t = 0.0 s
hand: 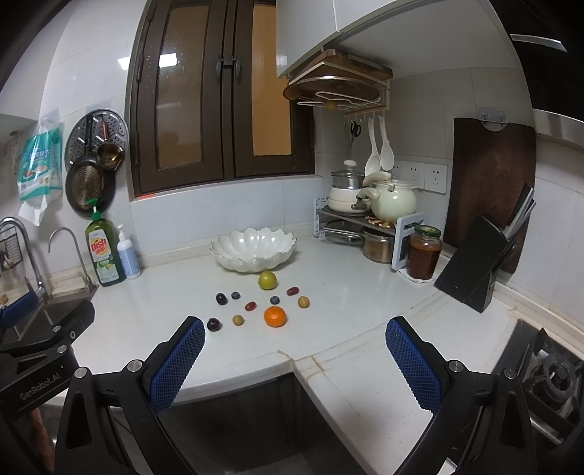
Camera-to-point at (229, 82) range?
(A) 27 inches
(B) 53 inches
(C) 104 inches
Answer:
A
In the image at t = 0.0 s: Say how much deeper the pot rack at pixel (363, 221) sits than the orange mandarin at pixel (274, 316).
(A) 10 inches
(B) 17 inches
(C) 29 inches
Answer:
A
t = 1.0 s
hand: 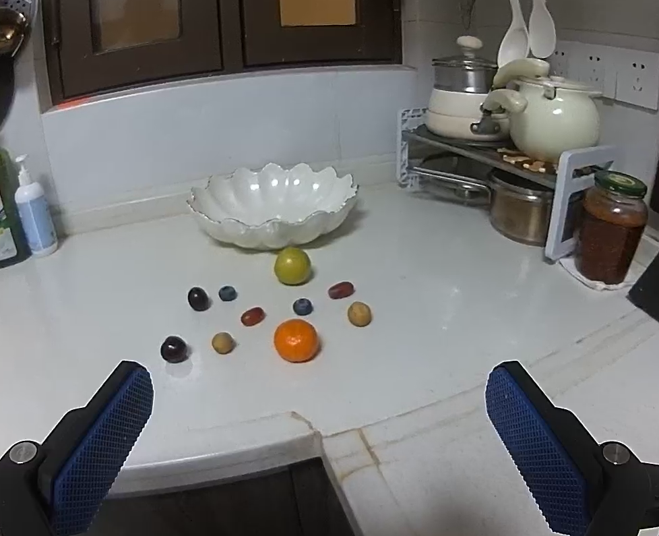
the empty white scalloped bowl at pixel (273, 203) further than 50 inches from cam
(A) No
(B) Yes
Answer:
A
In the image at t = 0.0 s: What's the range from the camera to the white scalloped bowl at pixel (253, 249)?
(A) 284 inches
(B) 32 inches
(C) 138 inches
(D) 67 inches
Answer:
B
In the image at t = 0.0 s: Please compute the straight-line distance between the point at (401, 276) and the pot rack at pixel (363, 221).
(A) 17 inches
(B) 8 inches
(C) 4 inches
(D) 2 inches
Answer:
B
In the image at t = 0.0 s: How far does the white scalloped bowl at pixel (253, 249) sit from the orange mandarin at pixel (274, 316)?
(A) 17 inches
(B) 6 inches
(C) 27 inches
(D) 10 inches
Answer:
A
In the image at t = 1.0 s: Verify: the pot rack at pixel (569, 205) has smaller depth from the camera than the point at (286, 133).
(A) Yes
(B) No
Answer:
A
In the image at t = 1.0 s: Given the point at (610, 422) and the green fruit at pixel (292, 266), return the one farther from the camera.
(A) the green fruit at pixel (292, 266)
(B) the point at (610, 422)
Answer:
A
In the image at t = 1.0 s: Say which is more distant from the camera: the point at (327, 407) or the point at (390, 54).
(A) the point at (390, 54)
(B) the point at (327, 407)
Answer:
A
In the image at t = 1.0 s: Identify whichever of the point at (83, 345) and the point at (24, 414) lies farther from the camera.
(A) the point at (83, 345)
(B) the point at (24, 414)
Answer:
A
